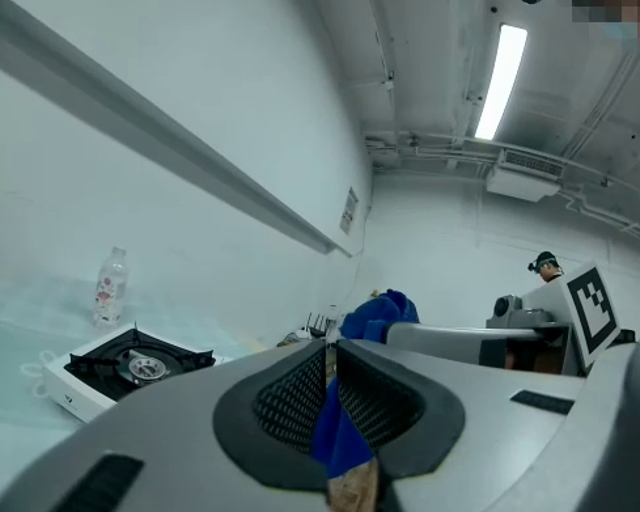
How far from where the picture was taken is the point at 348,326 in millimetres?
145

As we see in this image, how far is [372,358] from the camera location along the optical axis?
0.276ft

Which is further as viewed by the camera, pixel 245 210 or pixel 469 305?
pixel 469 305

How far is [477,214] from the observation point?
244.6cm

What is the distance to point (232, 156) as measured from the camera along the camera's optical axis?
87.5cm

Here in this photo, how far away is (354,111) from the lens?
197.7 cm

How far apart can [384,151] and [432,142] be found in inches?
28.06

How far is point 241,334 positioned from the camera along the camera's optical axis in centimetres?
142.5

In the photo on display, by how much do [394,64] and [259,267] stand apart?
2.355 meters

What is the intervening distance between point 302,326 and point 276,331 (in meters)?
0.530

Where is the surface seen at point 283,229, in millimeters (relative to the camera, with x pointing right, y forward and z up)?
(-309, 1642, 219)

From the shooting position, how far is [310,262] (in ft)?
7.166

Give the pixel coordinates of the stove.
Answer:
(131,371)

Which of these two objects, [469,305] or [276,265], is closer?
[276,265]

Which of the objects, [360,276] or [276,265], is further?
[360,276]

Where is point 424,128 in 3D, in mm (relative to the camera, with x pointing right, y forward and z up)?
(1386, 2131, 1679)

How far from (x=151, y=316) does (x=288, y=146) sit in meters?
1.216

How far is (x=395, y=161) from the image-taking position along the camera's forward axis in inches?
109.82
